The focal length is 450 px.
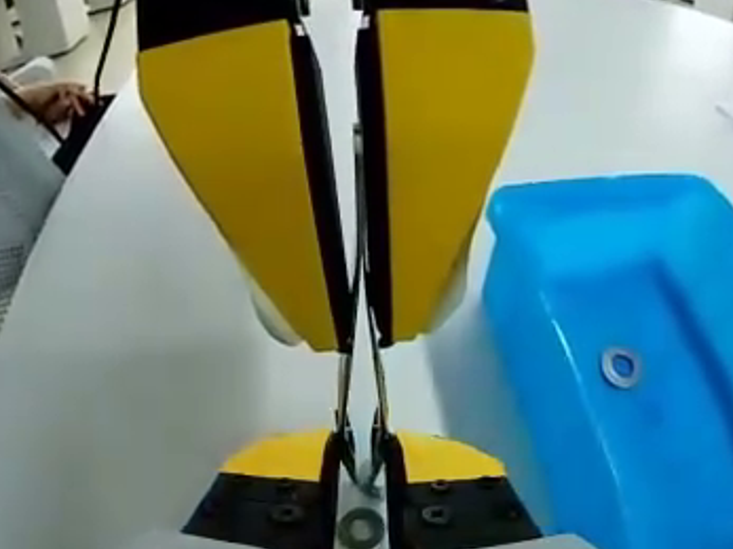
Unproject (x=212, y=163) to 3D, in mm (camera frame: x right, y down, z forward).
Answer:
(-19, -14, 52)

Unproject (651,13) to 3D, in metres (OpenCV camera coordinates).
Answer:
(0.483, -0.423, 0.540)

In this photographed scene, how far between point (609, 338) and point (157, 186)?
0.808 ft

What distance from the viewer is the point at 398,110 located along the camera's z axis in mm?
52

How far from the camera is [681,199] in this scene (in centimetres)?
16.6

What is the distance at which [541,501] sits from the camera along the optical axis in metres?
0.129

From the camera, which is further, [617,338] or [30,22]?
[30,22]

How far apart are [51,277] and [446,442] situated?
0.206m

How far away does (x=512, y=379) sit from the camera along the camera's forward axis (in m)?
0.157

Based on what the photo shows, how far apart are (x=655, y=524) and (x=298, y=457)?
0.427 feet

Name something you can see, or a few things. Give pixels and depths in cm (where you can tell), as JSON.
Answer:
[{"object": "blue container", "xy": [702, 455], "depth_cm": 13.0}, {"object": "tweezers", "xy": [343, 402]}]

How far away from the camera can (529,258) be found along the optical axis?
130 mm

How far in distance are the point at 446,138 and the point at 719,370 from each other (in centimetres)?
18.8

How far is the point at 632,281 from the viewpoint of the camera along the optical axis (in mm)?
187

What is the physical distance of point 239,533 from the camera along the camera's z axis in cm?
6.5

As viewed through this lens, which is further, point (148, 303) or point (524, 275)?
point (148, 303)

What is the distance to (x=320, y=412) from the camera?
155 mm

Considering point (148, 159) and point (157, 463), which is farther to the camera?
point (148, 159)
